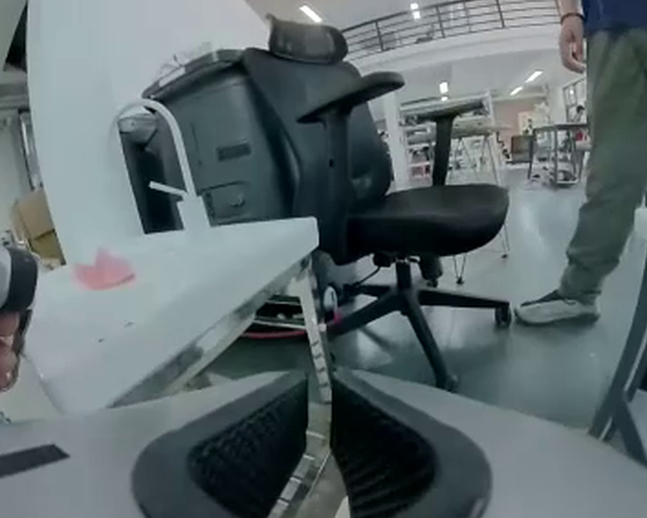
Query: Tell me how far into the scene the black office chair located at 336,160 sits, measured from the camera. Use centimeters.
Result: 52.0 cm.
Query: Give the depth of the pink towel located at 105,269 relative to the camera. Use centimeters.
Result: 63.9 cm.
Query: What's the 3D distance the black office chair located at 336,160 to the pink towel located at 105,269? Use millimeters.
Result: 669 mm.
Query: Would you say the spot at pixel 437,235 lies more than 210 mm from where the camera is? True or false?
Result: True.
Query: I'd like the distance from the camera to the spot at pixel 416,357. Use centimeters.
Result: 78.0 cm.
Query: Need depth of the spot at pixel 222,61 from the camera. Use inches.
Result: 26.7 in.
